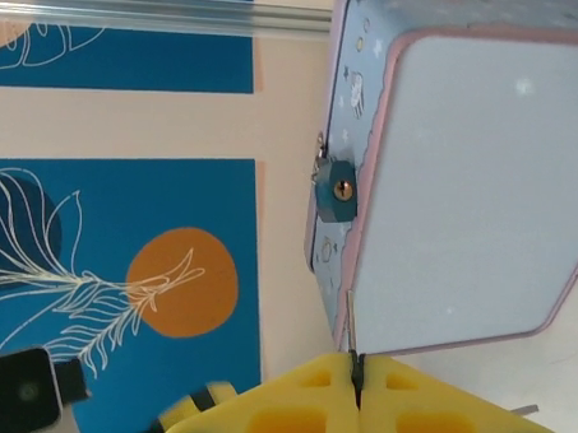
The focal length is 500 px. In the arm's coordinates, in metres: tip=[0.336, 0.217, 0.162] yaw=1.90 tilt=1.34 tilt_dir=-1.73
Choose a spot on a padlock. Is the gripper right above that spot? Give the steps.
Padlock: at (336, 189)
Where the gripper would land: right of the picture
Gap right in the picture ≈ -0.108 m
Gap up in the picture ≈ 0.039 m
Picture right, in the arm's axes = (cos(yaw), sin(yaw)) = (cos(1.90), sin(1.90)) = (-0.323, 0.946)
Picture up, in the arm's axes = (-sin(yaw), cos(yaw)) = (-0.946, -0.323)
Move = gap right * picture right + gap up * picture up = -0.108 * (-0.323, 0.946) + 0.039 * (-0.946, -0.323) = (-0.002, -0.115) m
Goal = tip + move = (0.336, 0.217) + (-0.002, -0.115) = (0.334, 0.102) m
Distance to move = sqrt((-0.002)^2 + (-0.115)^2) = 0.115 m
Lined up (within 0.02 m)? 0.115 >= 0.02, so no
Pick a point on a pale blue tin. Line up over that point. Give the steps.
Pale blue tin: at (496, 176)
Where the gripper would land: right of the picture
Gap right in the picture ≈ -0.088 m
Gap up in the picture ≈ 0.044 m
Picture right, in the arm's axes = (cos(yaw), sin(yaw)) = (cos(1.90), sin(1.90)) = (-0.323, 0.946)
Picture up, in the arm's axes = (-sin(yaw), cos(yaw)) = (-0.946, -0.323)
Move = gap right * picture right + gap up * picture up = -0.088 * (-0.323, 0.946) + 0.044 * (-0.946, -0.323) = (-0.013, -0.097) m
Goal = tip + move = (0.336, 0.217) + (-0.013, -0.097) = (0.323, 0.120) m
Distance to move = sqrt((-0.013)^2 + (-0.097)^2) = 0.098 m
Lined up before the move (within 0.02 m)? 0.098 >= 0.02, so no
